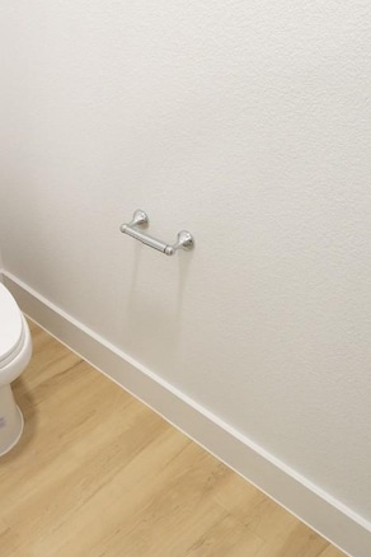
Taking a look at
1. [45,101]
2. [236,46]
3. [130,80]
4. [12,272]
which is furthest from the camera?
[12,272]

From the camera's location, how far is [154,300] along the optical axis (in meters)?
1.58

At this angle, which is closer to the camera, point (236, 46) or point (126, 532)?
point (236, 46)

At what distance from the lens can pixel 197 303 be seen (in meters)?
1.47

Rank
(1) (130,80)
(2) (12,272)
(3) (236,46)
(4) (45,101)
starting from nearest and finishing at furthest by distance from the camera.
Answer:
(3) (236,46) < (1) (130,80) < (4) (45,101) < (2) (12,272)

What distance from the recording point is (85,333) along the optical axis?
189cm

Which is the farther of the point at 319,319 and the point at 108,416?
the point at 108,416

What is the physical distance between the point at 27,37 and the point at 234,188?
2.39 ft

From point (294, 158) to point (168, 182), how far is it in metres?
0.34

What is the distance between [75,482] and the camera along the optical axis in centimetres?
157

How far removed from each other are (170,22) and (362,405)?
0.89 metres

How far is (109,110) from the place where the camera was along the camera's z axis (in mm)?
1382

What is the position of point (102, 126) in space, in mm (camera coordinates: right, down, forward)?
(-214, -383, 1424)

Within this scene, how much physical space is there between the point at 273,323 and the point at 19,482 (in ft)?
2.76

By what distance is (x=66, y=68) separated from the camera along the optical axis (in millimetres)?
1424

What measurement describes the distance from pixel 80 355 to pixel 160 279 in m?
0.61

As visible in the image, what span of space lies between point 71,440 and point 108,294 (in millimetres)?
454

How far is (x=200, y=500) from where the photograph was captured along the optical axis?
5.14 feet

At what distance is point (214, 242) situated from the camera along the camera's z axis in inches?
52.9

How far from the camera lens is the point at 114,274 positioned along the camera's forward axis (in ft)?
5.43

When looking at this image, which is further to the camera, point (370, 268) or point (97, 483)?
point (97, 483)

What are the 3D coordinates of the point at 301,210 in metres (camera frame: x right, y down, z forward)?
(0.22, -0.13, 1.16)

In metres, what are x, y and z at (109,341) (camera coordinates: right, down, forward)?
(-0.25, 0.20, 1.84)
